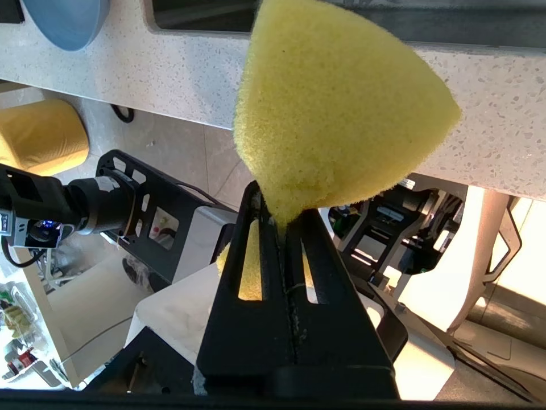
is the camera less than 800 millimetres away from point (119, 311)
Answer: no
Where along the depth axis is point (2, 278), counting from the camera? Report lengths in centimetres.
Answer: It's 141.6 centimetres away.
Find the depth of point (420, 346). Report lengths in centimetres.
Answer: 41.1 centimetres from the camera.
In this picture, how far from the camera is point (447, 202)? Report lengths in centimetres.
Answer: 105.5 centimetres or so.
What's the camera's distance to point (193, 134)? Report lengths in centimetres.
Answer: It's roughly 169.6 centimetres from the lens.
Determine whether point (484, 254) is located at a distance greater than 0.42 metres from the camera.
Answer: yes
